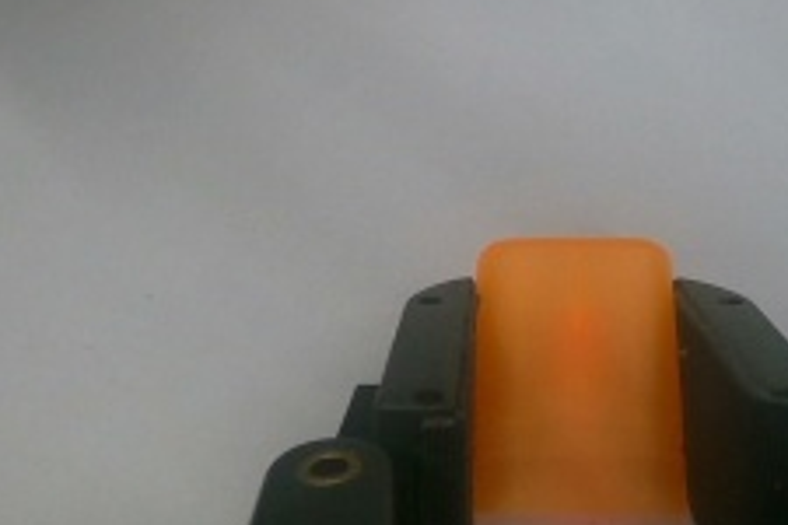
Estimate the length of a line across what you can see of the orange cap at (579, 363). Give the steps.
True span ≈ 3.0 cm
Edge pixels: (579, 239), (579, 512)
Span in pixels = 512 − 239 = 273 px
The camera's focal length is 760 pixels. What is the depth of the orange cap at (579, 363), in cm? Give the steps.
Depth = focal length × true span / span in pixels = 760 × 3.0 / 273 = 8.4 cm
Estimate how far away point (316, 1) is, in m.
0.141
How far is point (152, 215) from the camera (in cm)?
12.2
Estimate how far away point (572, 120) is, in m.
0.132
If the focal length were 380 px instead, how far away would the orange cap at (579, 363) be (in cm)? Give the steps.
Depth = focal length × true span / span in pixels = 380 × 3.0 / 273 = 4.2 cm
